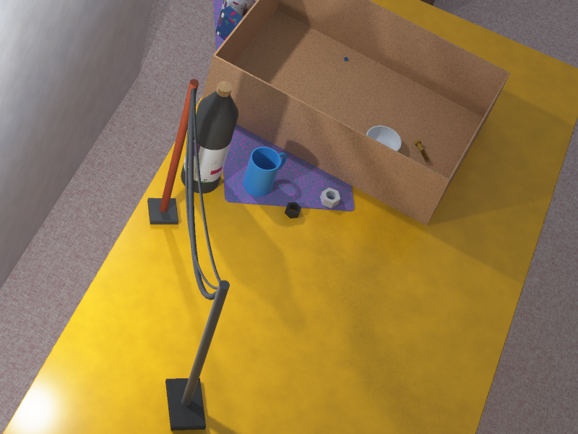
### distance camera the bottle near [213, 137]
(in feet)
approx. 9.5 feet

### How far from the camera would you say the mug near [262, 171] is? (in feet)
approx. 9.9 feet

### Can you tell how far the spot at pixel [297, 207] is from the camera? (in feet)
approx. 10.1 feet

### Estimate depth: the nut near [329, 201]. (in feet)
approx. 10.2 feet

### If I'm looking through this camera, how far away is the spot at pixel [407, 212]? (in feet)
approx. 10.3 feet

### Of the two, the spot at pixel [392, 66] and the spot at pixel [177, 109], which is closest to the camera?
the spot at pixel [392, 66]

